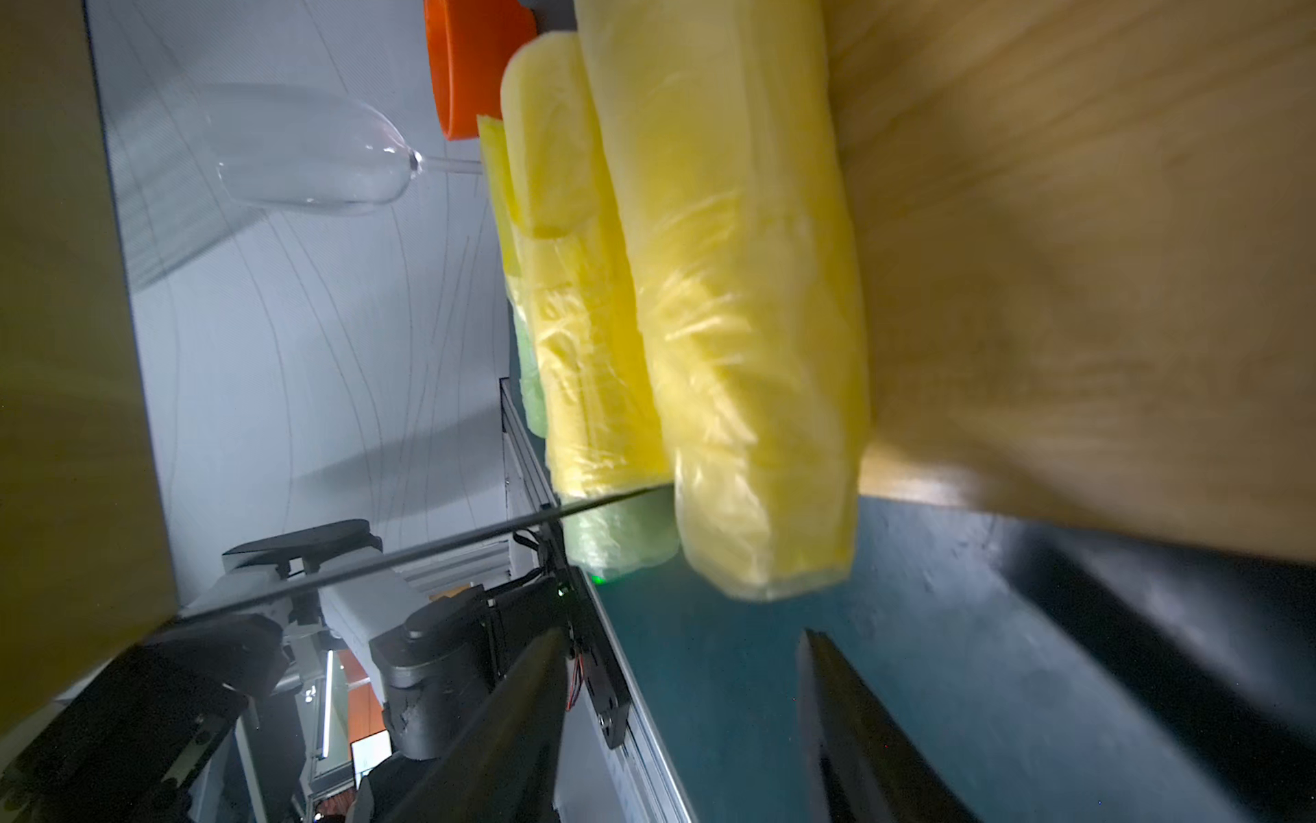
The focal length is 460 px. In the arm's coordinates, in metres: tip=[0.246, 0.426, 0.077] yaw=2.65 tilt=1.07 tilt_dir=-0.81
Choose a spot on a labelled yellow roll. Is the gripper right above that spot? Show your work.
Labelled yellow roll: pixel (605, 433)
Where the gripper would land: (856, 589)
Offset right in the picture: about -0.060 m
Offset up in the picture: about 0.033 m
Picture right, in the arm's axes = (cos(yaw), sin(yaw)) = (cos(2.65), sin(2.65)) = (-0.882, 0.472)
Picture up, in the arm's axes = (-sin(yaw), cos(yaw)) = (-0.472, -0.882)
Move = offset right * picture right + offset up * picture up = -0.060 * (-0.882, 0.472) + 0.033 * (-0.472, -0.882) = (0.037, -0.057) m
Goal = tip + move = (0.246, 0.426) + (0.037, -0.057) = (0.283, 0.369) m
Length of the move = sqrt(0.037^2 + (-0.057)^2) = 0.068 m
Lined up (within 0.02 m)? 0.068 >= 0.02, so no
